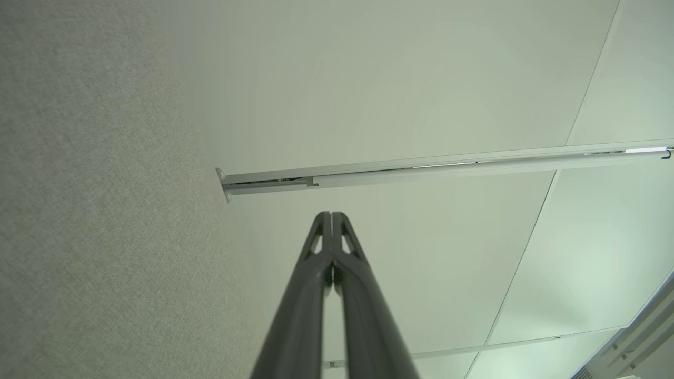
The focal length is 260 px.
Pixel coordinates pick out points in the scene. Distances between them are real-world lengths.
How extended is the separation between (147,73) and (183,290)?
21.8cm

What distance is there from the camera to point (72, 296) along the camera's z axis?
0.470 feet

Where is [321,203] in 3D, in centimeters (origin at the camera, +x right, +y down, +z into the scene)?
(-5.8, 1.2, 81.6)

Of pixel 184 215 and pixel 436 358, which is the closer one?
pixel 184 215

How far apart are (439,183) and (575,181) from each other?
1.708ft

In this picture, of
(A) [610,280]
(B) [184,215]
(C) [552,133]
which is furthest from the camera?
(A) [610,280]

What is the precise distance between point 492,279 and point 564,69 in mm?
836

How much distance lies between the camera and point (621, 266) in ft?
3.822

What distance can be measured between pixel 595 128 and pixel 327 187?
87.4 centimetres

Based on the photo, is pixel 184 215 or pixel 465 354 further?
pixel 465 354

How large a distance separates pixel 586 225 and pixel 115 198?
1434 mm

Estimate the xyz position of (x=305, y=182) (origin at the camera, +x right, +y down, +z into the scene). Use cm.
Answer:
(-10.5, -5.3, 77.8)

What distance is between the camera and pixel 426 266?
40.37 inches

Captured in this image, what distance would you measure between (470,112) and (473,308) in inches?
37.59

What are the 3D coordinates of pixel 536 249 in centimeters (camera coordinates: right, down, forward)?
(81.4, 20.6, 105.0)

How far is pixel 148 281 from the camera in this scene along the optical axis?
20.8 centimetres

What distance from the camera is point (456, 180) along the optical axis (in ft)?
2.731

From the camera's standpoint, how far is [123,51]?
208 millimetres

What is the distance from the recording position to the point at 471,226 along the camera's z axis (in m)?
0.940

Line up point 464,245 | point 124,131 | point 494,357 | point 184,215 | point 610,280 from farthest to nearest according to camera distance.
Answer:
point 494,357
point 610,280
point 464,245
point 184,215
point 124,131

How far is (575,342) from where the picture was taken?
139.1cm

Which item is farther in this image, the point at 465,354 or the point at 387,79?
the point at 465,354

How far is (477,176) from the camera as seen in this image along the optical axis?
2.733 feet
